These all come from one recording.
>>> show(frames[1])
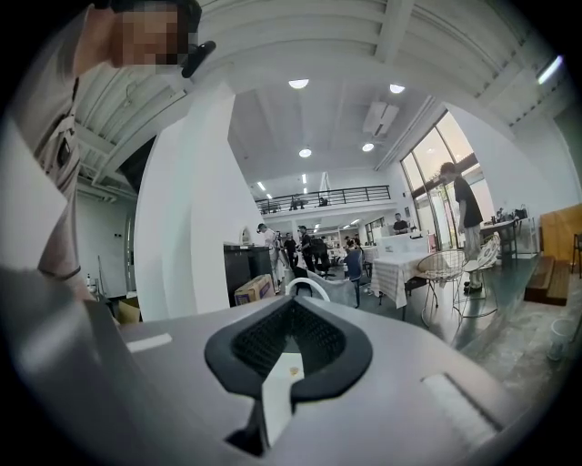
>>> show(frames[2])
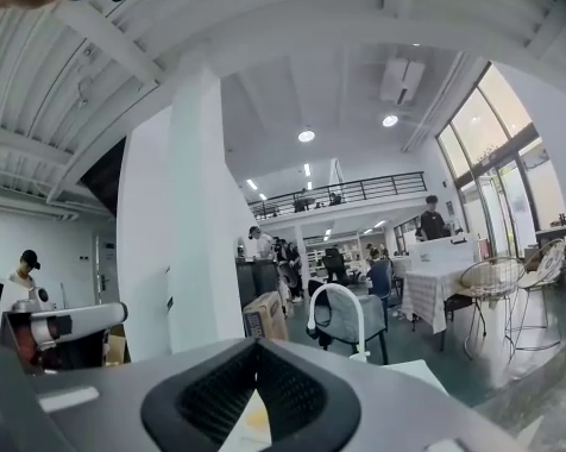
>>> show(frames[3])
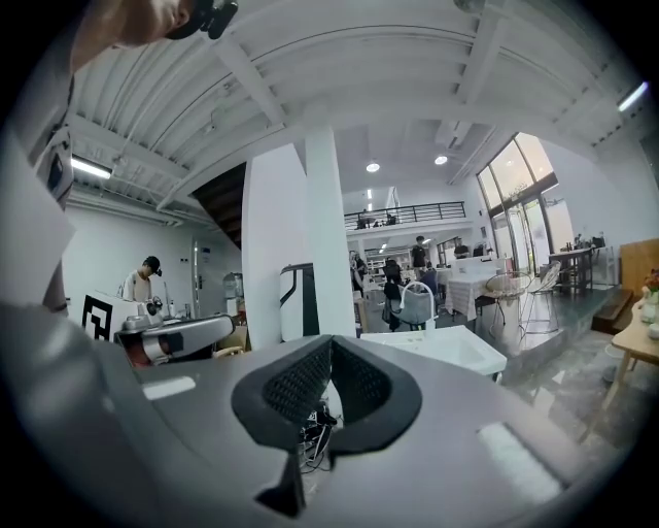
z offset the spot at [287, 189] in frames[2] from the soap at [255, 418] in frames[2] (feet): 24.0
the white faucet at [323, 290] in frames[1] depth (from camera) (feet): 1.4
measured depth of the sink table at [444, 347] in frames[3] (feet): 2.5
